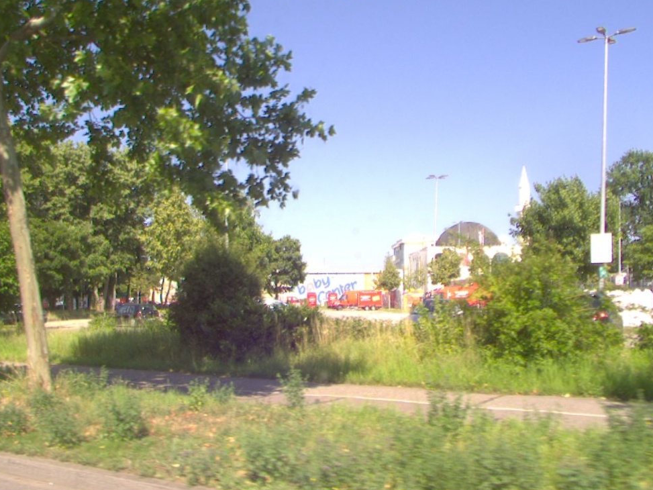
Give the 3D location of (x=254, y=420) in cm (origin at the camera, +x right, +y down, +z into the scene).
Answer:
(-83, 192, 734)

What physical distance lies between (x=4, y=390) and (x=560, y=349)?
9720mm

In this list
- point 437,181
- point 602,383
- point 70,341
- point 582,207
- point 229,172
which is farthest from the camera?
point 437,181

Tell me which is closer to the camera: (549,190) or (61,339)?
(61,339)

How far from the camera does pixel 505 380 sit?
1196 centimetres

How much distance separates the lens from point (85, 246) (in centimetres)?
6819

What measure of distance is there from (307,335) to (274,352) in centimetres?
92

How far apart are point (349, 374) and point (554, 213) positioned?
22.3 meters

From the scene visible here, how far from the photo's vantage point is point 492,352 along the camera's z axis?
42.5 feet

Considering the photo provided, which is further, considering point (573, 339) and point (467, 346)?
point (467, 346)

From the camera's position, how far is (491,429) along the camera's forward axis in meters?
6.22

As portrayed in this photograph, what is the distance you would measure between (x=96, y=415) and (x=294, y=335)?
8728 millimetres

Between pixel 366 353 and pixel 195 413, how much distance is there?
6.15 m

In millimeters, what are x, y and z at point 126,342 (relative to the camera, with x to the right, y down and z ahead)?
(-5682, 2653, 18340)

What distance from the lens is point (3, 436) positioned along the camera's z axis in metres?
6.72

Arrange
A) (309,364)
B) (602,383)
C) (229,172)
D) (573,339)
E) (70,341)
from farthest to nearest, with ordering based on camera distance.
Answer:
(70,341), (309,364), (573,339), (602,383), (229,172)

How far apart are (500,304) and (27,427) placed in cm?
900

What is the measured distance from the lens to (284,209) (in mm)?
11287

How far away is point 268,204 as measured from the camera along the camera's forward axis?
10736 mm

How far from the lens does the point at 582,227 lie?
32.2 metres

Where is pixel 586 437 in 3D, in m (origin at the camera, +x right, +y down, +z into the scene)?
(2.62, 1.87, 6.59)

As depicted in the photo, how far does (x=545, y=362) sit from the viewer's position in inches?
481

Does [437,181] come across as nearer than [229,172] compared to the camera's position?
No
